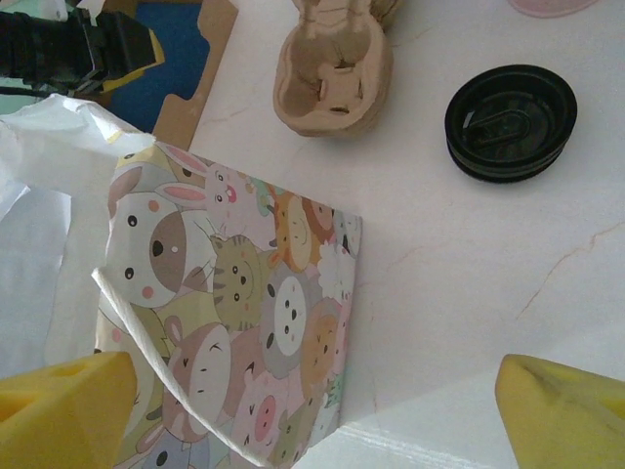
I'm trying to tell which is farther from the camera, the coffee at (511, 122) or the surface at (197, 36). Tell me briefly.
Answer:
Farther: the surface at (197, 36)
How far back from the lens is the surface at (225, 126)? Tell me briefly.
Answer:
Somewhere near 48.7 centimeters.
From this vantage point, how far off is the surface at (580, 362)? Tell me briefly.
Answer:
Looks like 28.6 centimeters.
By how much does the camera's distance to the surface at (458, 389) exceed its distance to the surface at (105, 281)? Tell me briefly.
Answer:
The surface at (458, 389) is 18.2 centimeters farther back.
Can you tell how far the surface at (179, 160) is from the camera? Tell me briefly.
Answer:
Roughly 18.2 centimeters.
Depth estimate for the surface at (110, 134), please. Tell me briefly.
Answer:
It's 16.4 centimeters away.
